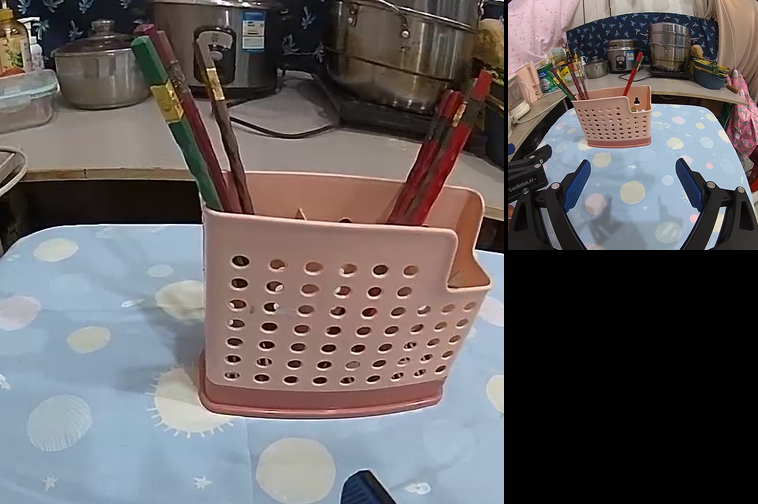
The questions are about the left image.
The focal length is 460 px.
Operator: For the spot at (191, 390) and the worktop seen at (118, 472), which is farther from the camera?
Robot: spot at (191, 390)
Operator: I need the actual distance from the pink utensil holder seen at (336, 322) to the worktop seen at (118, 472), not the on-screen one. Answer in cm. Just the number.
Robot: 15.9
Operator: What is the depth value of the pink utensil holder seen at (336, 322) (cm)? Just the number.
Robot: 26.0
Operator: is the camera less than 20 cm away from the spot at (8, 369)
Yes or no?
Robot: No.
